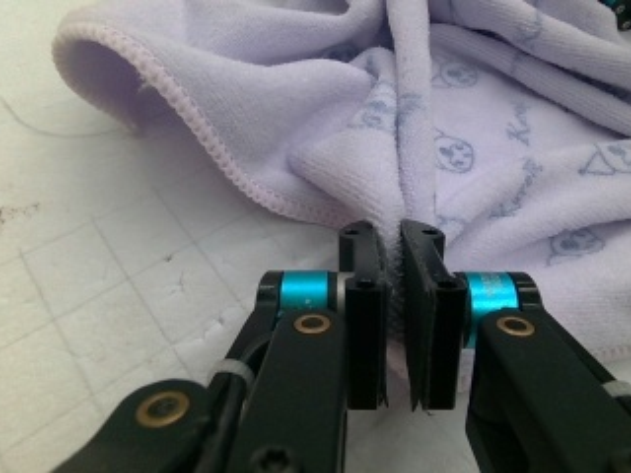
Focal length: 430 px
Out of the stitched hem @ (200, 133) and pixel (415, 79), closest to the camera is the stitched hem @ (200, 133).
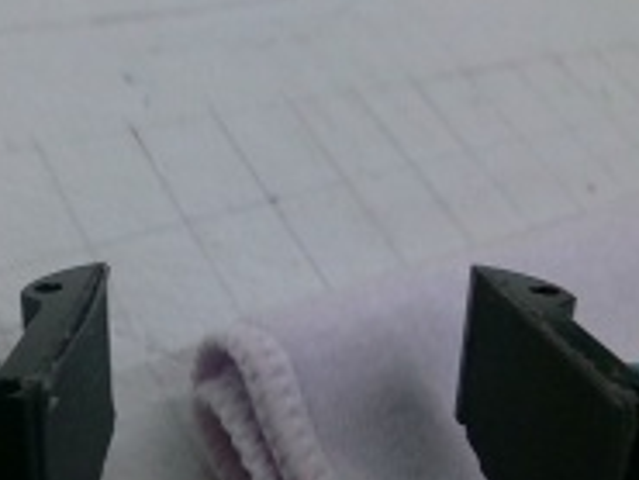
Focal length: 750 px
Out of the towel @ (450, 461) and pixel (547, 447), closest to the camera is pixel (547, 447).
